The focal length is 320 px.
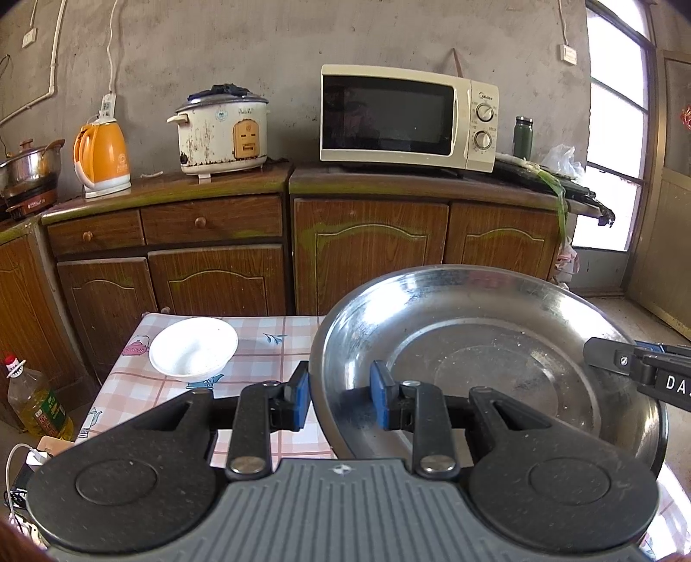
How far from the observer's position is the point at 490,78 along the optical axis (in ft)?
3.215

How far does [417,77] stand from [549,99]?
890 mm

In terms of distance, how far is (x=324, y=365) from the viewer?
146 mm

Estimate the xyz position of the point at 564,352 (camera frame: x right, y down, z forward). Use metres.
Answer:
(0.155, 0.040, 0.186)

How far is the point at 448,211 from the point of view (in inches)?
29.01

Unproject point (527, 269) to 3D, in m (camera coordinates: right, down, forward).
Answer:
(0.533, -0.078, 0.827)

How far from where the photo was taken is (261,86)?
962 mm

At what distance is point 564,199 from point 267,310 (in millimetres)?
876

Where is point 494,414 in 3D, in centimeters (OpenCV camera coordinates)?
(4.1, 3.2, 7.7)

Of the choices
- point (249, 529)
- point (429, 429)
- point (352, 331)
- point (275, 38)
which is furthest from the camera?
point (275, 38)

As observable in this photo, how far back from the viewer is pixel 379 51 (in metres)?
0.928

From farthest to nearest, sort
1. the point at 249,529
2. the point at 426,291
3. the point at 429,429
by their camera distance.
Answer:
the point at 426,291, the point at 429,429, the point at 249,529

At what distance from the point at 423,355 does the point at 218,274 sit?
27.43 inches

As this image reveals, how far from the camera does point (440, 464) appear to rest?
2.34 inches

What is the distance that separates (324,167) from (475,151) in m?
0.414

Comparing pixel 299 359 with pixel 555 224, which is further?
pixel 555 224

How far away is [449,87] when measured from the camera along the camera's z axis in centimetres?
65.2

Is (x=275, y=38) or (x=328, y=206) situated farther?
(x=275, y=38)

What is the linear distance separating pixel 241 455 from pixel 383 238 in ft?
2.390

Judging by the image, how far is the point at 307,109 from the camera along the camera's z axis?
3.349ft

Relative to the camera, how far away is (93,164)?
2.204 ft

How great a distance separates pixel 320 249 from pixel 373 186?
0.196 m

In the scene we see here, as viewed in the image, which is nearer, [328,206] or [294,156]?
[328,206]
